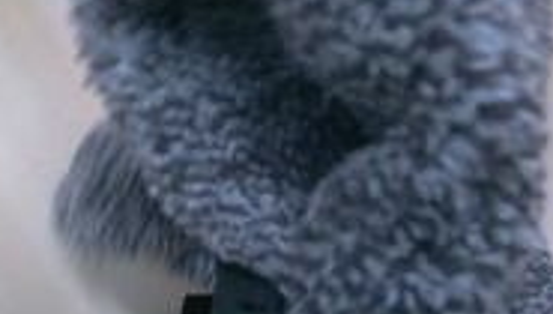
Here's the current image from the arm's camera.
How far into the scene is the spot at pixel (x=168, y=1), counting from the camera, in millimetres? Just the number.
88
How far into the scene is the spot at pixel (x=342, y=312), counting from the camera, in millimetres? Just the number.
69
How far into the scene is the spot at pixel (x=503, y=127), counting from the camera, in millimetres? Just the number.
66
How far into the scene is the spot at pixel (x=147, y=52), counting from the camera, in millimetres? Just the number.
90
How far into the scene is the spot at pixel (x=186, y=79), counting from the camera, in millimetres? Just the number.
90
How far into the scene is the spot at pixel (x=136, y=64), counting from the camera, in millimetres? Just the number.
90
